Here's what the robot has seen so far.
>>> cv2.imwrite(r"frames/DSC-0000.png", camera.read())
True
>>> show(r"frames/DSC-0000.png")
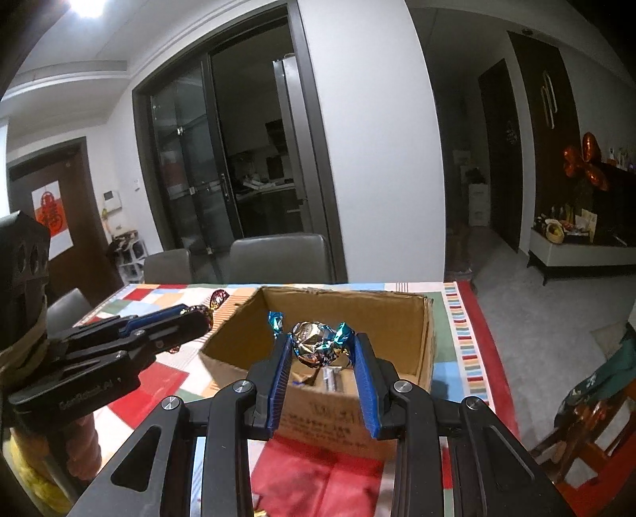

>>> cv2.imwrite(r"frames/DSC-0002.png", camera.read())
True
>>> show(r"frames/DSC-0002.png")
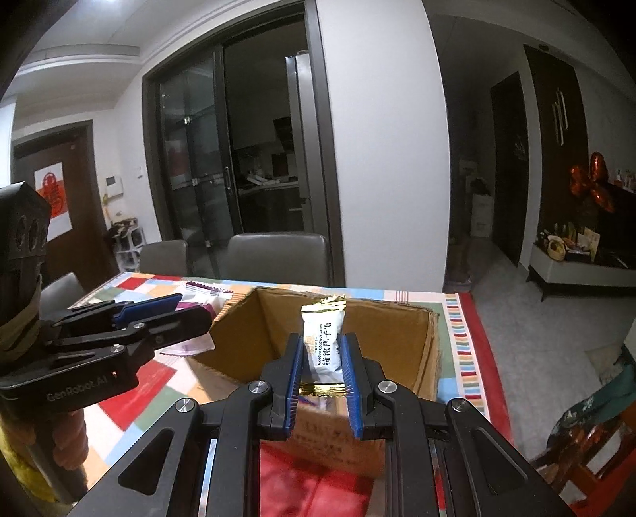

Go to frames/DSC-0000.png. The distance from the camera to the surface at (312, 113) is 110.4 cm.
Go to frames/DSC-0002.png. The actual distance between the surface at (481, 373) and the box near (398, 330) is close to 19.8 cm.
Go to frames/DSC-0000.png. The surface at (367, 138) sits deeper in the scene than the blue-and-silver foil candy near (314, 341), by 98.4 cm.
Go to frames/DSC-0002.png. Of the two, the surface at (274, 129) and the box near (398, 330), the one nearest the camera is the box near (398, 330).
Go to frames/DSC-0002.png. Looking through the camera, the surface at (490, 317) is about 144.9 cm away.
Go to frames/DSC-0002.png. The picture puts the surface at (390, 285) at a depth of 143.1 cm.
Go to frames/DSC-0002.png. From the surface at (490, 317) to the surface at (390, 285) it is 84.9 cm.
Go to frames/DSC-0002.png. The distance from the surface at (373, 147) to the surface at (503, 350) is 140.4 cm.
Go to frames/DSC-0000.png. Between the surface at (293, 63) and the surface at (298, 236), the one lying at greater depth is the surface at (293, 63).
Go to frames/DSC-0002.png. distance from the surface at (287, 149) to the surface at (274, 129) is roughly 39.7 cm
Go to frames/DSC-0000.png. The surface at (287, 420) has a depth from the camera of 23.0 cm.
